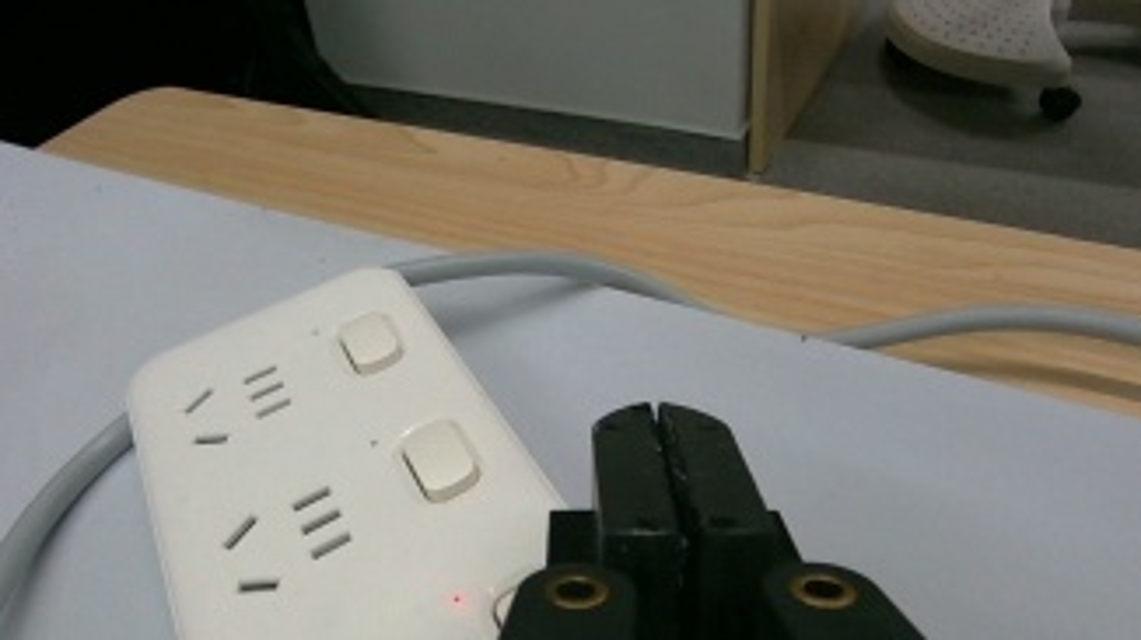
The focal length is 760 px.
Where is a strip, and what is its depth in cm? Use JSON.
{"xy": [316, 540], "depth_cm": 14.0}
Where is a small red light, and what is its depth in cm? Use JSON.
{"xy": [456, 599], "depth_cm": 12.8}
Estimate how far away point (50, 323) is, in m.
0.247
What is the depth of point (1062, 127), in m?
1.355
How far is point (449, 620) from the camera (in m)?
0.126
